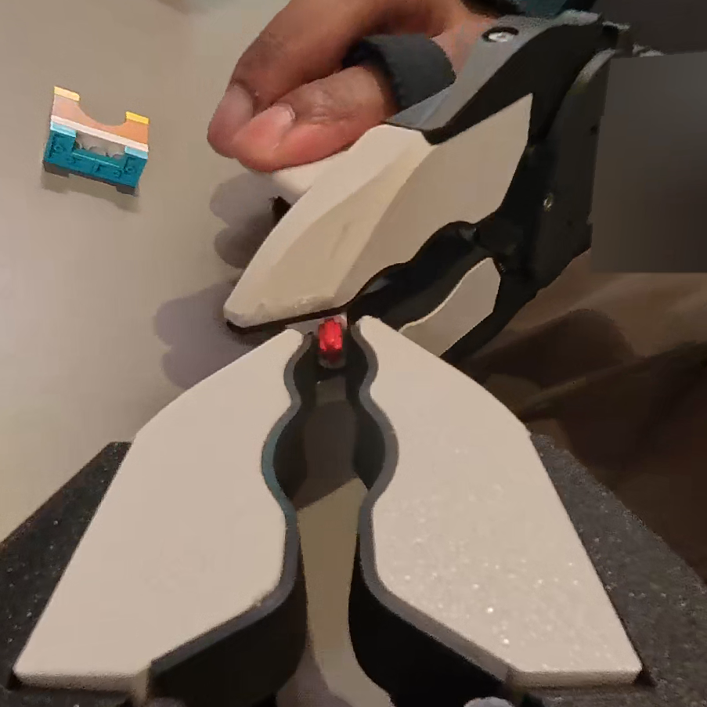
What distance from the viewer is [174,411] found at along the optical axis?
100 millimetres

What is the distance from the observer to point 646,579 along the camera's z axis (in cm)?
7.4

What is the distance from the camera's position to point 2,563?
73mm

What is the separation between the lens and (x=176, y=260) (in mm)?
225

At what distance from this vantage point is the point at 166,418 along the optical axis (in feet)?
0.322

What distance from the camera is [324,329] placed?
13.4 cm

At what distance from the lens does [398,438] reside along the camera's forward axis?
3.75 inches

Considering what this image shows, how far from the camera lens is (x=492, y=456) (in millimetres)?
92

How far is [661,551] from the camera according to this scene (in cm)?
7.7
